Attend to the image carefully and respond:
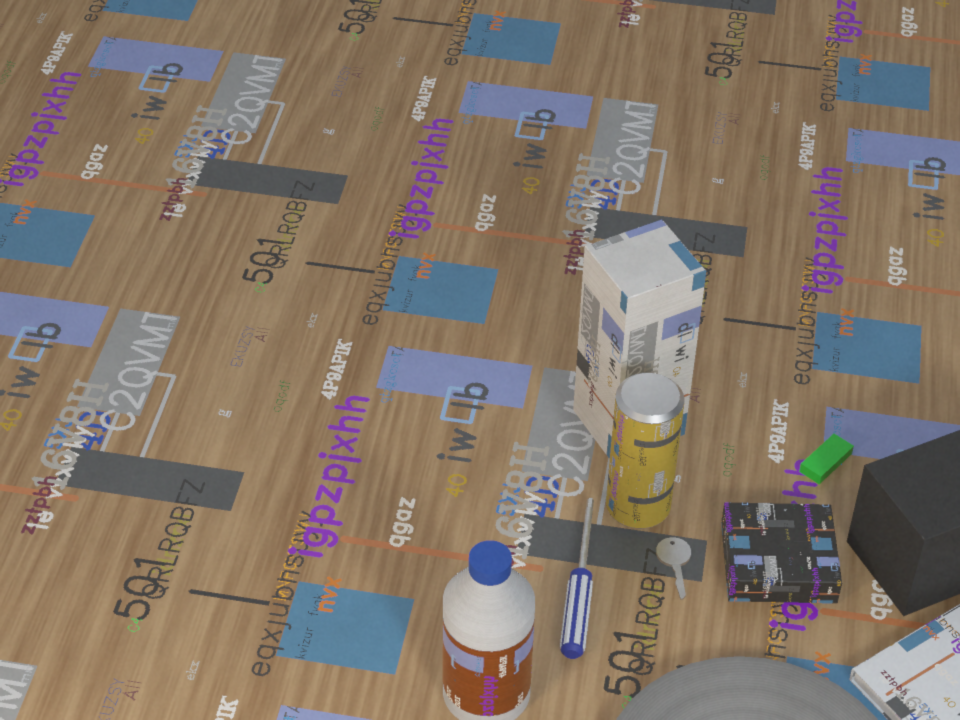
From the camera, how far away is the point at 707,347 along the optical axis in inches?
68.50

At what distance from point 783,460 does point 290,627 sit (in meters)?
0.436

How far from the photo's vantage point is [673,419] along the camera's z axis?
1.505m

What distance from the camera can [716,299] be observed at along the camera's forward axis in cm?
178.2

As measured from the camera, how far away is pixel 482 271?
71.02 inches

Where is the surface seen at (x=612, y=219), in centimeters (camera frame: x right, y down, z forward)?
(12.4, -13.2, 185.6)

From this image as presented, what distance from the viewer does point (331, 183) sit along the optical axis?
1.886 metres

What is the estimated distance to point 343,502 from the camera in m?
1.610

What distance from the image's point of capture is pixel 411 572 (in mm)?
1561

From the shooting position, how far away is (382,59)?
202.2 centimetres

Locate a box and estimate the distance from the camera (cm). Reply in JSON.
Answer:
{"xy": [780, 553], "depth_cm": 154.5}

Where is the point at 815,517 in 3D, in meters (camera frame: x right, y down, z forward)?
(0.267, 0.125, 1.571)

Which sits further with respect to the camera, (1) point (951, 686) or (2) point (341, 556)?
(2) point (341, 556)

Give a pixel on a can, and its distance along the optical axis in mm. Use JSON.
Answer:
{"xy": [644, 450], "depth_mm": 1522}

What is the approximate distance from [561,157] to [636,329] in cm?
41.9

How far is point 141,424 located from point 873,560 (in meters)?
0.614

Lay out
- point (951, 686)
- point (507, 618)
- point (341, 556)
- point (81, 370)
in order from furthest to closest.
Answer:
point (81, 370)
point (341, 556)
point (951, 686)
point (507, 618)

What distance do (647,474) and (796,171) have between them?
48.8 cm

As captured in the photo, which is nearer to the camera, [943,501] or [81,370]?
[943,501]
